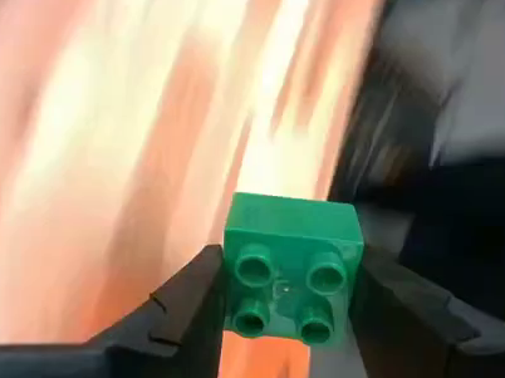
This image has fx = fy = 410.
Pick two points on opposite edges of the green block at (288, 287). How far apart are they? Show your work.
Real size ≈ 3.5 cm
Edges: (283, 337), (297, 200)
Size in the image = sqrt((297 - 283)^2 + (337 - 200)^2) = 138 px
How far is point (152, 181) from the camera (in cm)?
36.7
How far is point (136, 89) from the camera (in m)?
0.36
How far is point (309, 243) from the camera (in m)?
0.09
